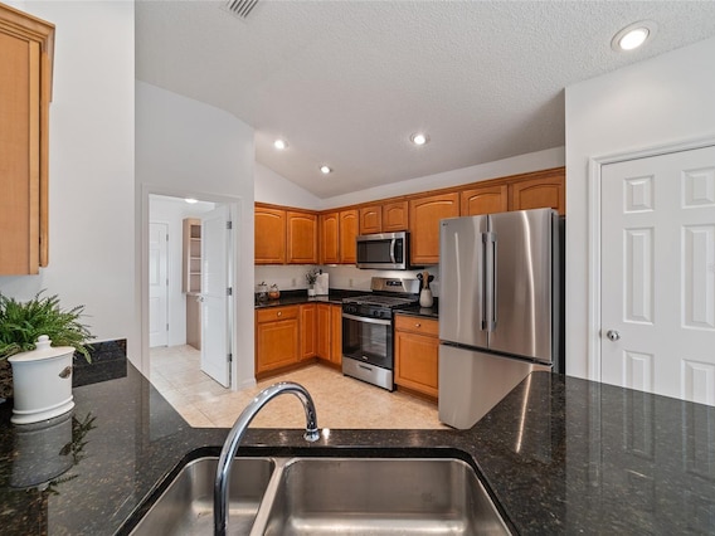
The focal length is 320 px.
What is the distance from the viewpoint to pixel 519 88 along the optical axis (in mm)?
2281

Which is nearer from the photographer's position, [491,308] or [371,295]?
[491,308]

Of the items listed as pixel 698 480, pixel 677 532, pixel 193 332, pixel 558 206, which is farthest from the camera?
pixel 193 332

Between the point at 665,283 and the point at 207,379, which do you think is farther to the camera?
the point at 207,379

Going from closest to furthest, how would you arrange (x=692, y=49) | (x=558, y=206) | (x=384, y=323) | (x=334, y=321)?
(x=692, y=49)
(x=558, y=206)
(x=384, y=323)
(x=334, y=321)

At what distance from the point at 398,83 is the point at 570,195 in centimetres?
145

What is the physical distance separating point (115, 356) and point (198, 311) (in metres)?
3.73

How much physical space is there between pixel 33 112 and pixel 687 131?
2.88 m

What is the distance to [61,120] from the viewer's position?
55.5 inches

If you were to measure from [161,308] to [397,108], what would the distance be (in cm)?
457

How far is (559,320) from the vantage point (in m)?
2.33

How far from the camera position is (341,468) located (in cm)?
82

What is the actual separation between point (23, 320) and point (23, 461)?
536 mm

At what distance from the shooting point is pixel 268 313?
12.0ft

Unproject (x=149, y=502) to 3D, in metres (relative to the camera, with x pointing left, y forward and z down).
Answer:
(0.42, 0.64, 0.47)

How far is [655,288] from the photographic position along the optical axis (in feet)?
6.16

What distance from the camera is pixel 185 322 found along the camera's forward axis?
203 inches

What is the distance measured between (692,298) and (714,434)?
123cm

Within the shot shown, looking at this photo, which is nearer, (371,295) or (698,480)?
(698,480)

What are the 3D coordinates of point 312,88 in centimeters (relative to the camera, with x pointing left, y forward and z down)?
(37, 261, -147)

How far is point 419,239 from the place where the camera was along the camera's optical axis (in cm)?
348

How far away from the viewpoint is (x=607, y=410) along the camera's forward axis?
1042 millimetres

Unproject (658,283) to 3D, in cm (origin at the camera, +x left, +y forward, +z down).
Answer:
(-171, 186, 9)
